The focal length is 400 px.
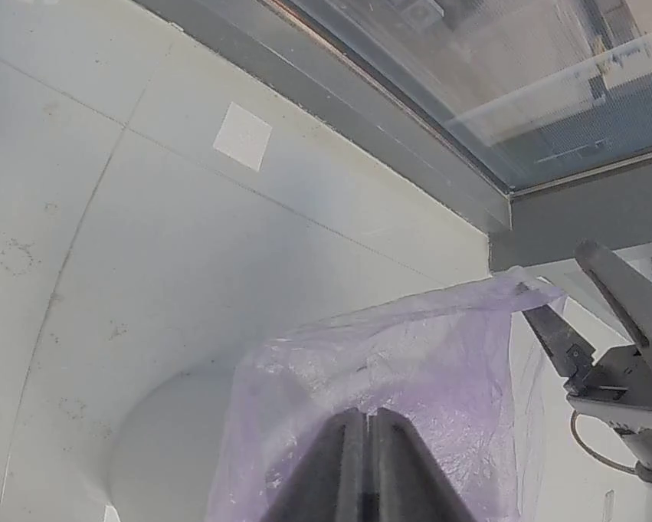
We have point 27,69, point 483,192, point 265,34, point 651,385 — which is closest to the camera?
point 651,385

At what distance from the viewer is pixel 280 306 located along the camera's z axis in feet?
1.46

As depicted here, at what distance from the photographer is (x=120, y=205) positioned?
338 mm

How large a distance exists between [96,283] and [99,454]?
5.69 inches

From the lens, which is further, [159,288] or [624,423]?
[159,288]

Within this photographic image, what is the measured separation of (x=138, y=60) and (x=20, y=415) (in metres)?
0.34

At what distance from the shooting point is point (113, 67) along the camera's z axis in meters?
0.34

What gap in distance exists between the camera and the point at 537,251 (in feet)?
2.13

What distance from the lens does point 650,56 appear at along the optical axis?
378mm

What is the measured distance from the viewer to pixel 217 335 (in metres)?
0.39

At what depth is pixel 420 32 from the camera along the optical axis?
0.45m

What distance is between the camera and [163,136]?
37.4 cm

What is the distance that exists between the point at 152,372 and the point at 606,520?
1.58 metres

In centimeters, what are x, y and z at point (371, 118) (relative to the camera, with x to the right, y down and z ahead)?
(6.1, -19.1, 51.1)

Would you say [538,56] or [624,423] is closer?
[624,423]

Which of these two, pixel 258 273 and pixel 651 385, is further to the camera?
pixel 258 273

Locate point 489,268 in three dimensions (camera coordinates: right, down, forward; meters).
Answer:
(0.314, 0.019, 0.728)

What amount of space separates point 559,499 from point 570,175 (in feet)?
2.54

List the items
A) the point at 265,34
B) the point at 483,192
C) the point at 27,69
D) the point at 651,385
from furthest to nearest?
the point at 483,192 > the point at 265,34 > the point at 27,69 > the point at 651,385

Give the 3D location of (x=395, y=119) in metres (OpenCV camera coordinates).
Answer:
(0.100, -0.203, 0.545)

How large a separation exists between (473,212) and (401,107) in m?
0.24

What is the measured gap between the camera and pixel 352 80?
0.50 meters

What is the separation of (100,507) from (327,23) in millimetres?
575
